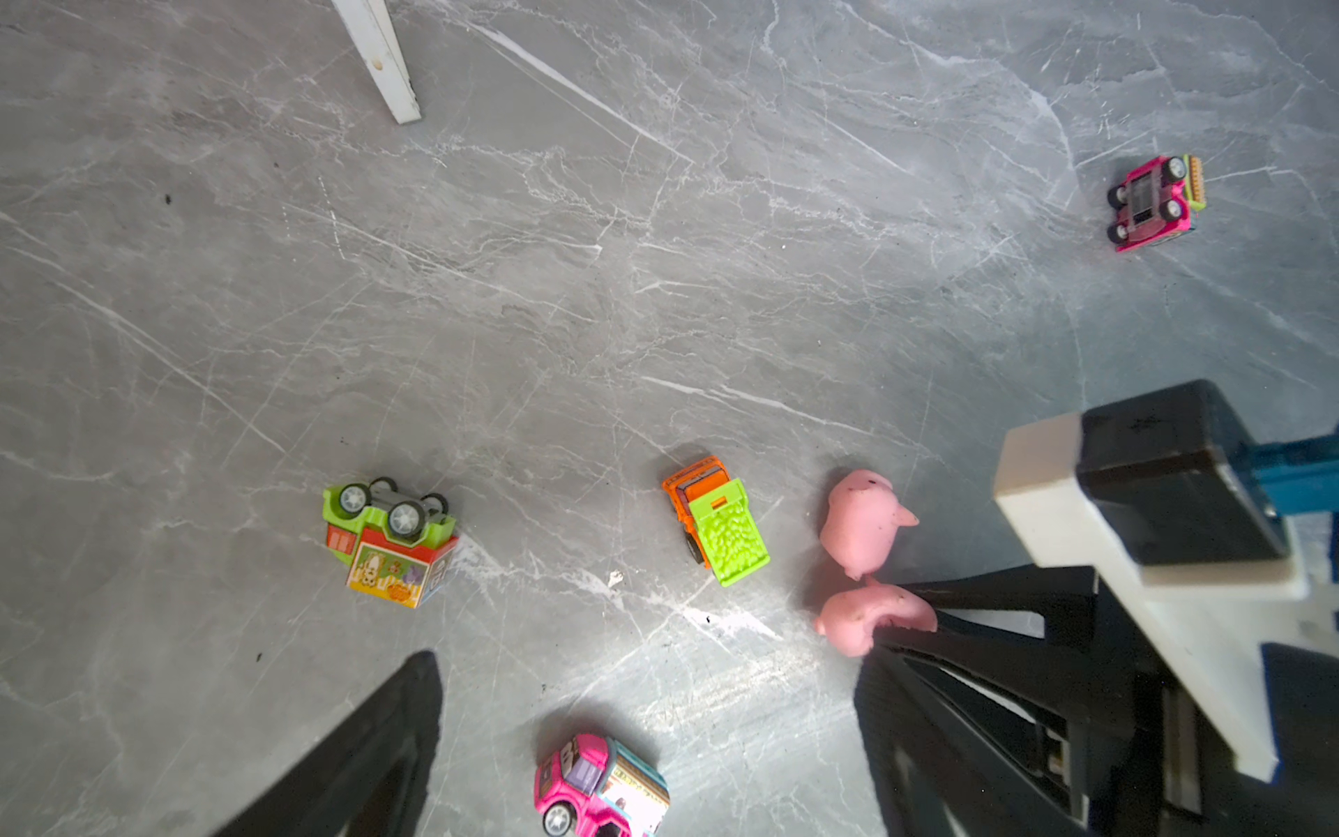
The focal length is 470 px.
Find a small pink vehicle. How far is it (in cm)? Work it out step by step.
Pixel: (602, 794)
Edge pixels: (535, 785), (666, 785)
Size in the image = 666 - 535 = 131 px
Real size ~ 5.3 cm
Distance from the camera = focal length * real size / size in the image = 470 * 5.3 / 131 = 19.0 cm
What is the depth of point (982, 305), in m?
0.267
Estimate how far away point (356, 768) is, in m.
0.068
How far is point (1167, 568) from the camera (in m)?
0.113
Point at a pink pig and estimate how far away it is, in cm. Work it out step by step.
Pixel: (867, 513)
Edge pixels: (828, 551), (894, 494)
Size in the image = sqrt((894 - 828)**2 + (551 - 494)**2) = 87 px
Real size ~ 3.9 cm
Distance from the camera = focal length * real size / size in the image = 470 * 3.9 / 87 = 21.1 cm
